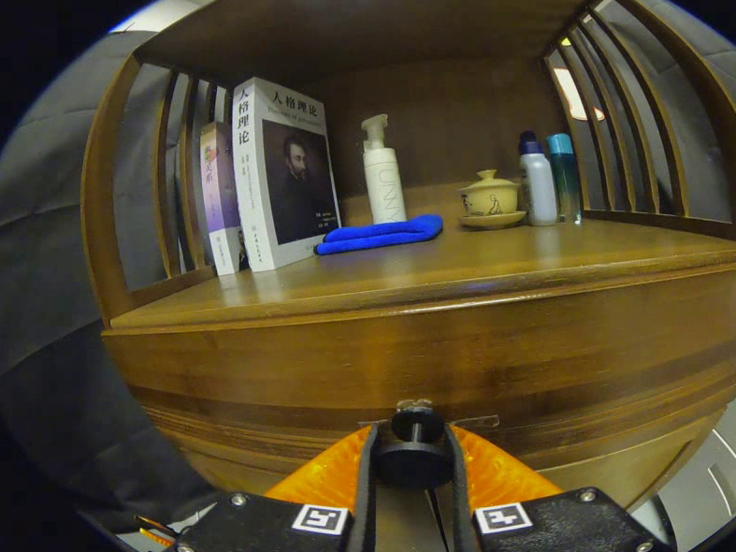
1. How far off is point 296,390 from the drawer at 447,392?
8.0 centimeters
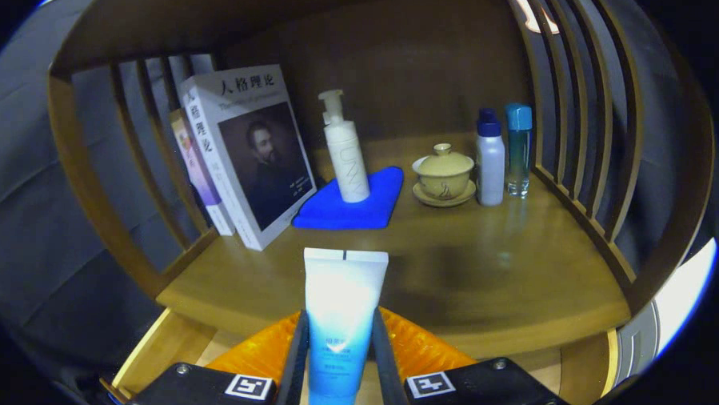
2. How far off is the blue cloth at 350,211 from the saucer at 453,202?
13.7 centimeters
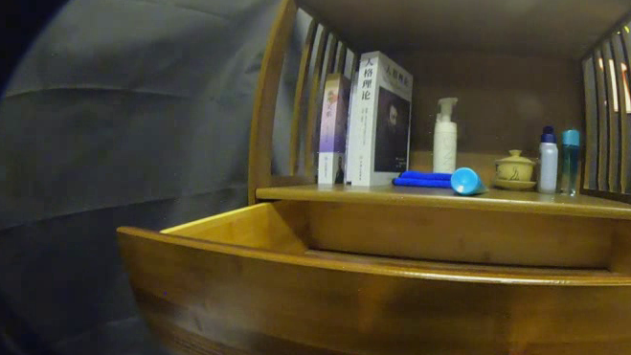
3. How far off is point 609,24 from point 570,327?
60.4 centimeters
